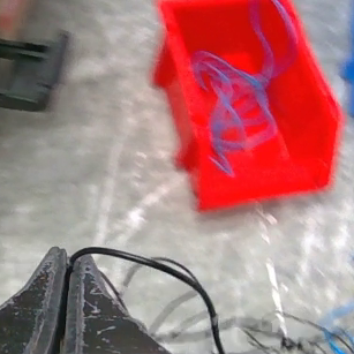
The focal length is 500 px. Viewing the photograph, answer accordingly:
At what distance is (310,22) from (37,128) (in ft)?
1.044

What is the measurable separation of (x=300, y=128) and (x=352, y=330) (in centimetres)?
17.6

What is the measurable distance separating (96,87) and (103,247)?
6.26 inches

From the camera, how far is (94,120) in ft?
1.519

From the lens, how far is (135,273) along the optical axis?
1.347 ft

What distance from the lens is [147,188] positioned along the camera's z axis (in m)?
0.446

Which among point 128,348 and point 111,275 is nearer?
point 128,348

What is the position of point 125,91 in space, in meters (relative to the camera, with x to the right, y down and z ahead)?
(-0.052, -0.082, 0.484)

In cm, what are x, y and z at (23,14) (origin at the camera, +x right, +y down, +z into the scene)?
(-14.9, -15.8, 47.3)

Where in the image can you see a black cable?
[193, 281]

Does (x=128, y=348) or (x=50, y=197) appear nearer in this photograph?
(x=128, y=348)

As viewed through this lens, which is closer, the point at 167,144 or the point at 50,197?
the point at 50,197

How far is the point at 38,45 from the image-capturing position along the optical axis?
0.317 meters

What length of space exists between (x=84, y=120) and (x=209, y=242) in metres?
0.159

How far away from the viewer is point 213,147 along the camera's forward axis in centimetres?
47.2

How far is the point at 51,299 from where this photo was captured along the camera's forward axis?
0.098 m

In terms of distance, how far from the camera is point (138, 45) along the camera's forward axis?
511mm

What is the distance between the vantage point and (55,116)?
45.7 cm
